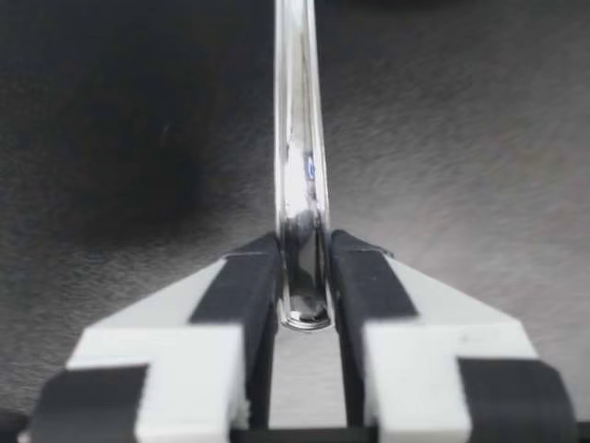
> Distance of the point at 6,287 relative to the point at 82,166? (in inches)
2.1 inches.
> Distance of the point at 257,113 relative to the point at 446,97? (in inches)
3.2 inches.
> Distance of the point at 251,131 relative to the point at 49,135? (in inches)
2.9 inches.
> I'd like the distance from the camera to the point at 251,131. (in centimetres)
23.1 centimetres.
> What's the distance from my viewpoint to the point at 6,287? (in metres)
0.215 metres.
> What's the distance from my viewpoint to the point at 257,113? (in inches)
9.1 inches.
